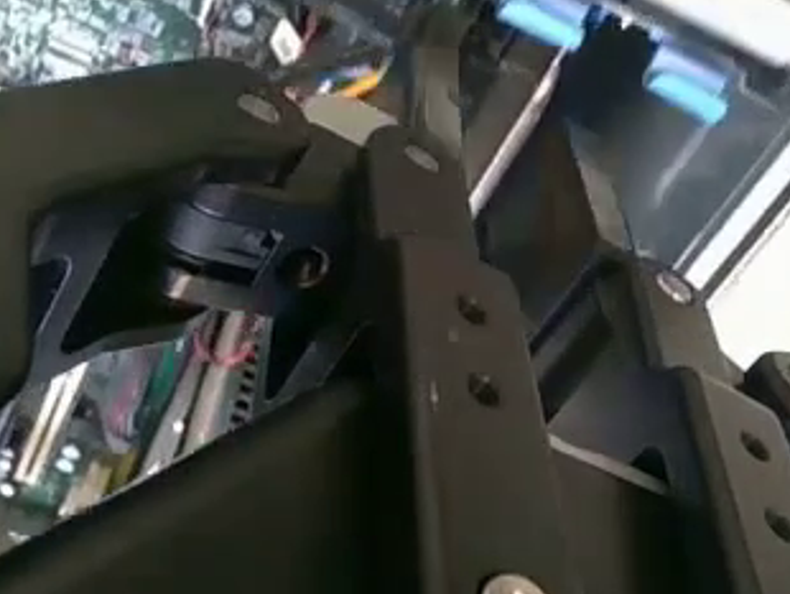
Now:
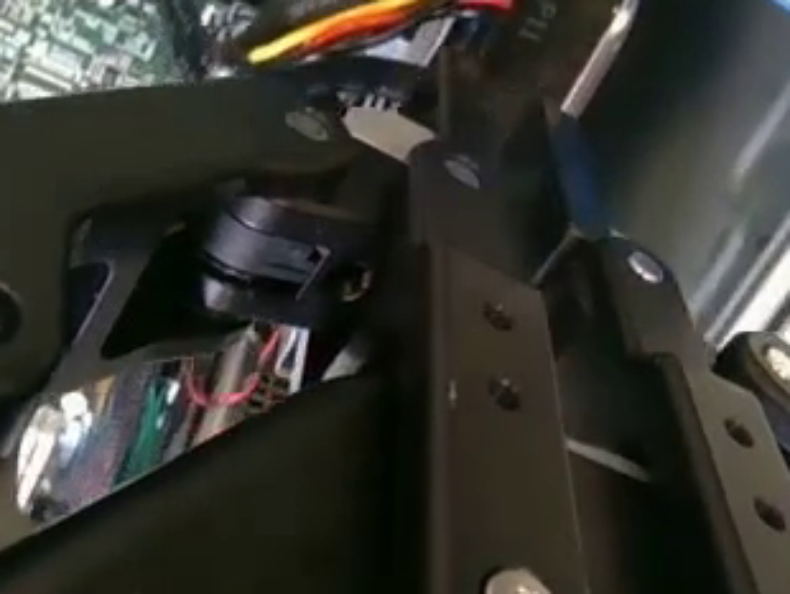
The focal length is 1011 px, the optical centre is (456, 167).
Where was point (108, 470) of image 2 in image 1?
[134, 399]
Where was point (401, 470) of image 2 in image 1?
on the gripper
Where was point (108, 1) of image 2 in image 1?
out of view
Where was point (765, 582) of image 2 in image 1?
on the gripper
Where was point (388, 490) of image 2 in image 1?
on the gripper
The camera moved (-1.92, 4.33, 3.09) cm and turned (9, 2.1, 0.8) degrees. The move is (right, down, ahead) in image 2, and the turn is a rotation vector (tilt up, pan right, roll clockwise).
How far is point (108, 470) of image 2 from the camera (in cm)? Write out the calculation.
In image 1: (134, 399)
Lens distortion: small
Corrected for the turn = (134, 399) rotated by (-9, -2.1, -0.8) degrees = (79, 583)
Parallax in y = 583 - 470 = 113 px
Pixels from centre = 583 - 167 = 416 px
Depth = (focal length * move down - pixels from centre * move ahead) / parallax = (1011 * 4.33 - 416 * 3.09) / 113 = (4377.63 - 1285.44) / 113 = 3092.19 / 113 = 27.4 cm
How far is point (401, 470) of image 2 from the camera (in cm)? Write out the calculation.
In image 1: it moves with the camera, so can't triangulate
Depth ~ 7.7 cm
